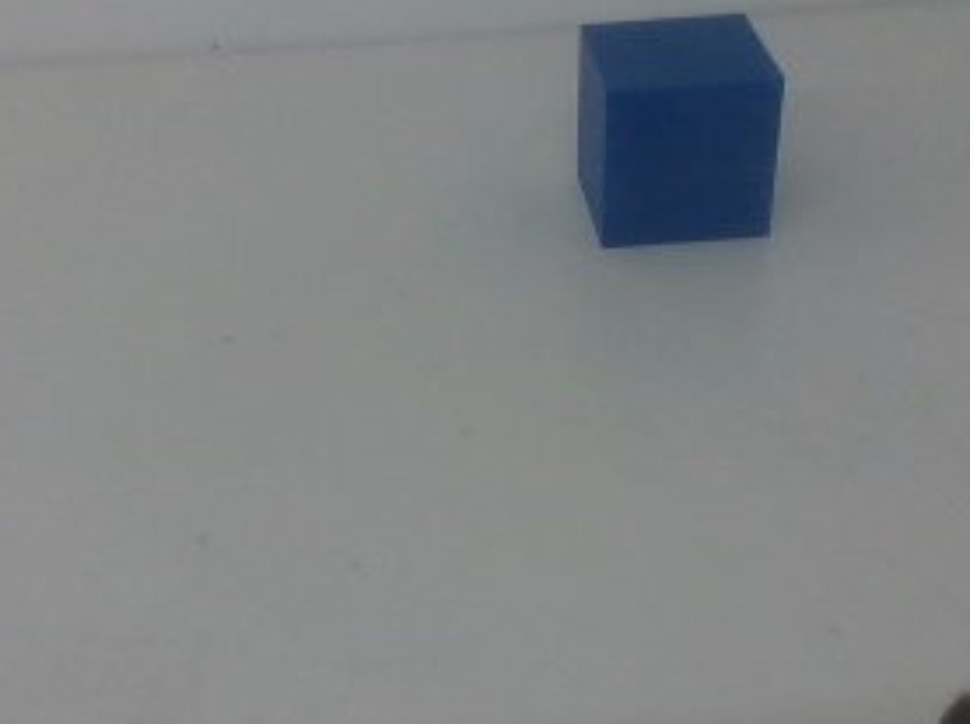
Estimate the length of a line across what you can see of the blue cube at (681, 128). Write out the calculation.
Physical size ≈ 6.6 cm
Edge pixels: (681, 19), (681, 243)
Size in the image = 243 − 19 = 224 px
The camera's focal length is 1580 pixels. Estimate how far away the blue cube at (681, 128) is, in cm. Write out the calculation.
Depth = focal length × physical size / size in the image = 1580 × 6.6 / 224 = 46.6 cm
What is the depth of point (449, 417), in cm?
40.7
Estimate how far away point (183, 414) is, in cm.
41.4
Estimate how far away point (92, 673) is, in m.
0.337
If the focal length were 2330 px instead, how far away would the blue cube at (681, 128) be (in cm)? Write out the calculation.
Depth = focal length × physical size / size in the image = 2330 × 6.6 / 224 = 68.7 cm
